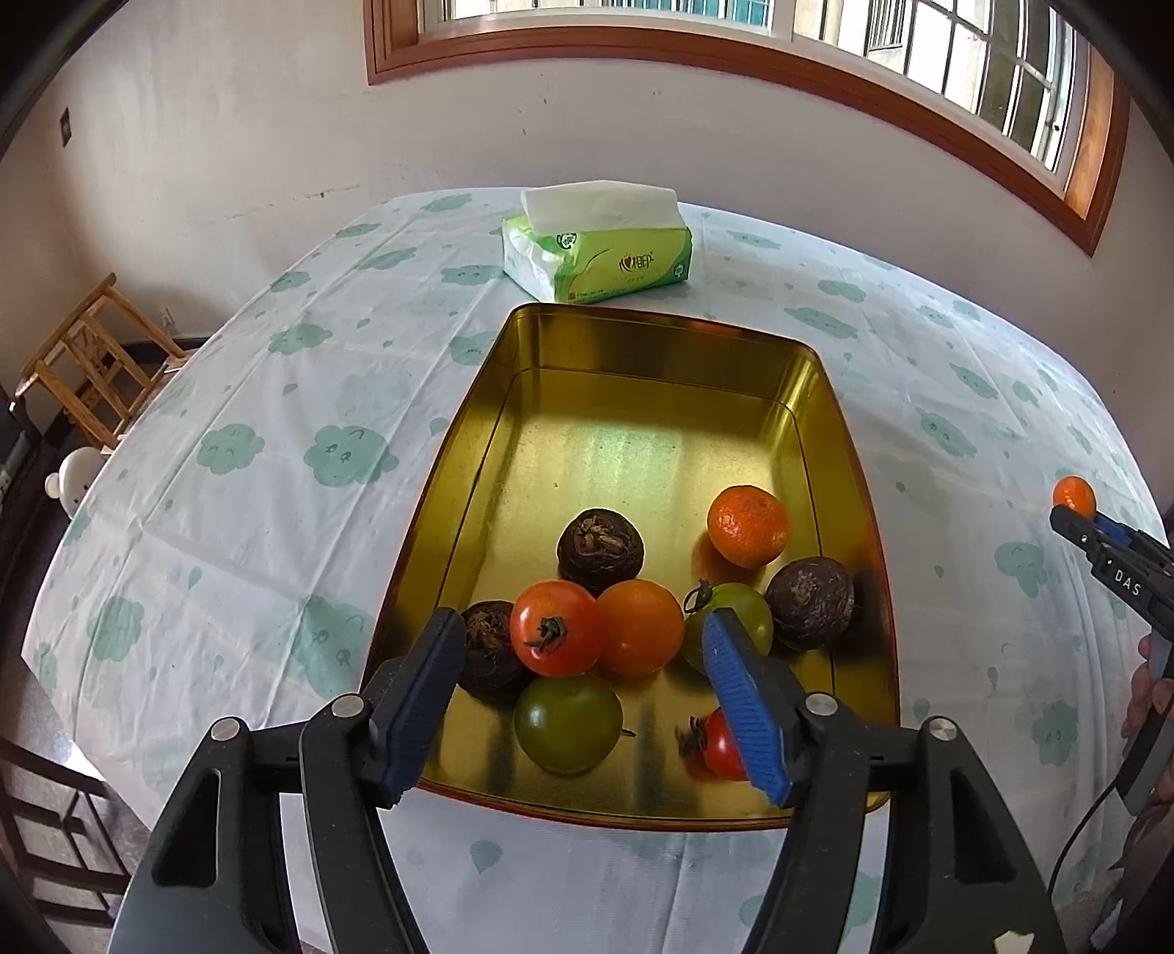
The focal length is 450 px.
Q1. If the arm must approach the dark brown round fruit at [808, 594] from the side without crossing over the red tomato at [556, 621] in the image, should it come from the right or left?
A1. right

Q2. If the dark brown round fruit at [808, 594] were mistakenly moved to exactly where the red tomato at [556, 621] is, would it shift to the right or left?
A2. left

